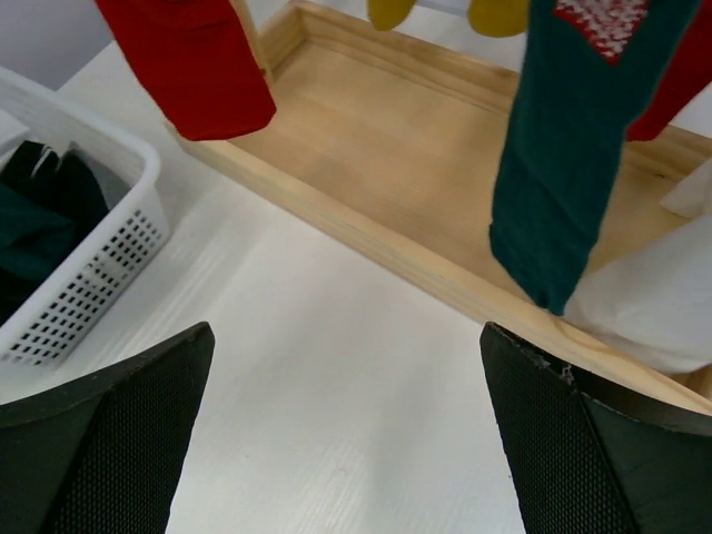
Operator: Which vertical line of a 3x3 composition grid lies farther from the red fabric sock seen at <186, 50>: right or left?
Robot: right
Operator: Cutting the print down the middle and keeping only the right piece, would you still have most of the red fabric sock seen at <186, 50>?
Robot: no
